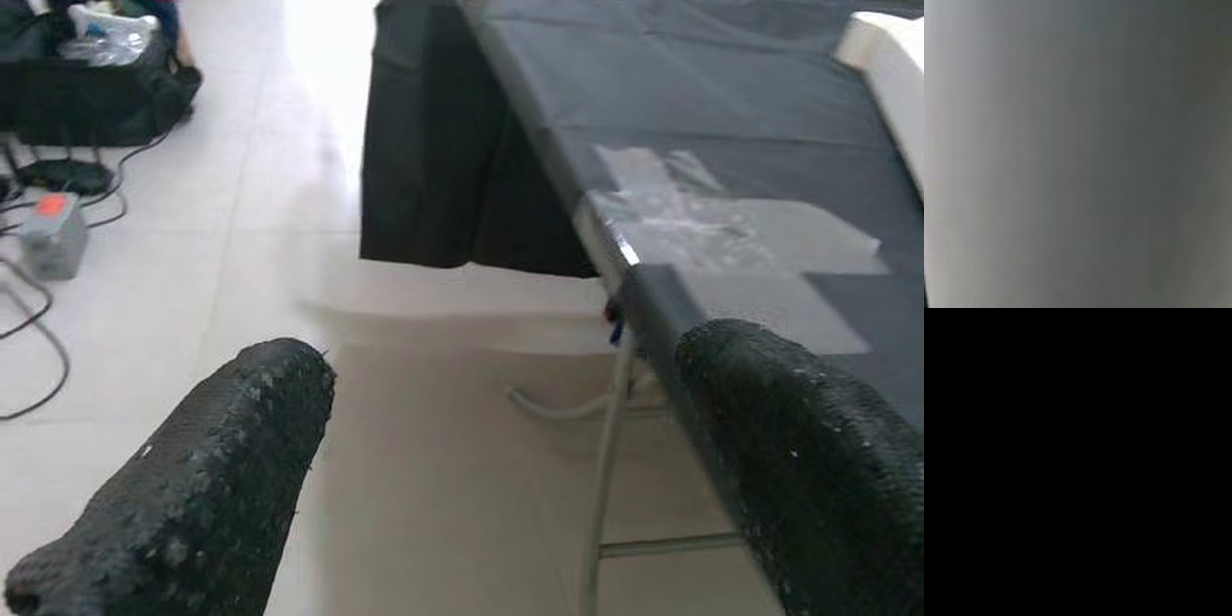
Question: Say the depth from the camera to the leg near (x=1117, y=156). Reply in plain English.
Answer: In camera coordinates, the leg near (x=1117, y=156) has a depth of 1.9 inches.

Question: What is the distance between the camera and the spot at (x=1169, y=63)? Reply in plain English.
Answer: Along the camera's viewing axis, the spot at (x=1169, y=63) is 1.8 inches out.

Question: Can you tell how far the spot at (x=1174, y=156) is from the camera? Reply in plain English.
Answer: The depth of the spot at (x=1174, y=156) is 1.9 inches.

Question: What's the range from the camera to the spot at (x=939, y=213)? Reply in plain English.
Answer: The spot at (x=939, y=213) has a depth from the camera of 2.2 inches.

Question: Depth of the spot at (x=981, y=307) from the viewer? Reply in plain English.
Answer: The depth of the spot at (x=981, y=307) is 2.3 inches.

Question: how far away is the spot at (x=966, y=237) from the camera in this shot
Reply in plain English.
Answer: The camera sees the spot at (x=966, y=237) at a depth of 2.1 inches.

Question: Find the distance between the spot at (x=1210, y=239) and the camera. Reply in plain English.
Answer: Relative to the camera, the spot at (x=1210, y=239) sits at a depth of 2.0 inches.

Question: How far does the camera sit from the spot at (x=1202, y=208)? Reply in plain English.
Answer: Judging by eye, the spot at (x=1202, y=208) is 2.0 inches from the camera.

